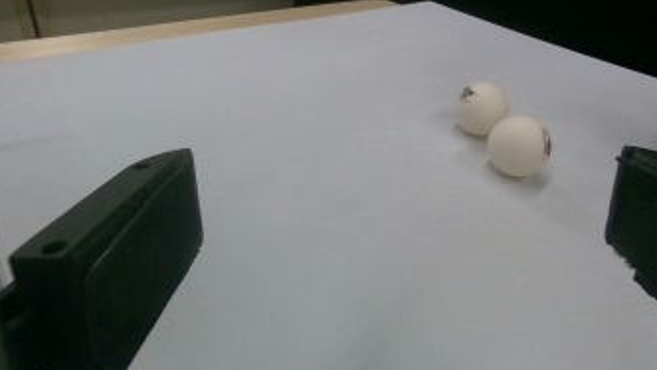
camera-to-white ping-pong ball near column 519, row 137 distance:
11 inches
